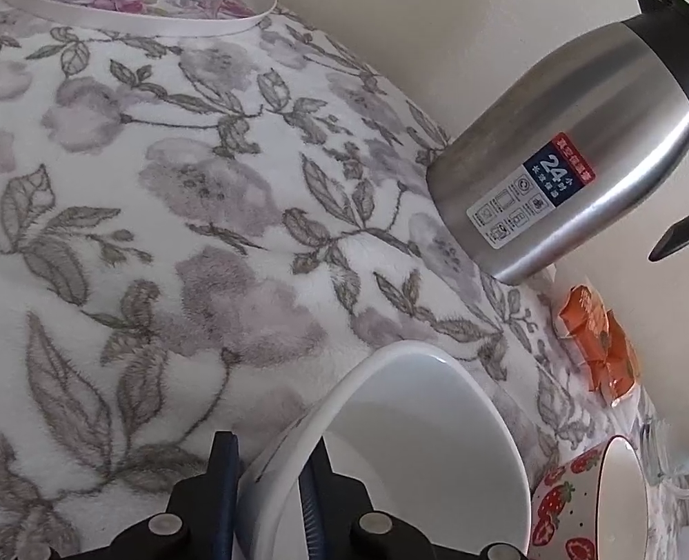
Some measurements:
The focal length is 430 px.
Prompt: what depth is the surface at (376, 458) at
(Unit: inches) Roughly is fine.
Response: 7 inches

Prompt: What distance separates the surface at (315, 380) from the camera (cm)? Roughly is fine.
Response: 18 centimeters

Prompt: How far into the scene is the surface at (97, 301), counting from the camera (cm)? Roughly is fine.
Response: 14 centimeters

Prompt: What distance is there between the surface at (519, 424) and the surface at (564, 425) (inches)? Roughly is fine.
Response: 3 inches

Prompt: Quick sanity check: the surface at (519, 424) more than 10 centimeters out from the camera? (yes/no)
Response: yes

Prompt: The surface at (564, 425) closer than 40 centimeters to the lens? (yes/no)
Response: yes

